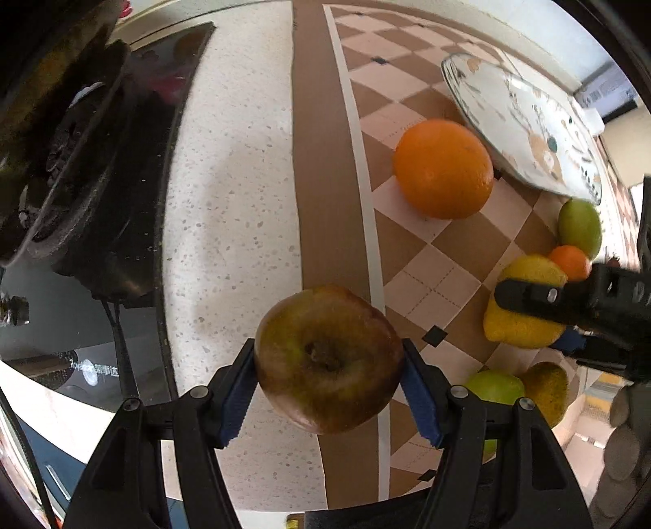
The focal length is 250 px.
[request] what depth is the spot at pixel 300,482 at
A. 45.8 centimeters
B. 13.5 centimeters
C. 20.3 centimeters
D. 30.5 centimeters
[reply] B
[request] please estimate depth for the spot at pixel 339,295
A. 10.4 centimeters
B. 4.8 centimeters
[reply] A
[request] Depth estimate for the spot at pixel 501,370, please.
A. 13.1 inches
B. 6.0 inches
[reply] B
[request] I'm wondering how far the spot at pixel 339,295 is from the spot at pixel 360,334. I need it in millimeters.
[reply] 19 millimeters.
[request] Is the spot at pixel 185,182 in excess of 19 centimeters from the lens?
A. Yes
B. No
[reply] B
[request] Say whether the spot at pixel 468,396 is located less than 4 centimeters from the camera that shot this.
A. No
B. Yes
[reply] A
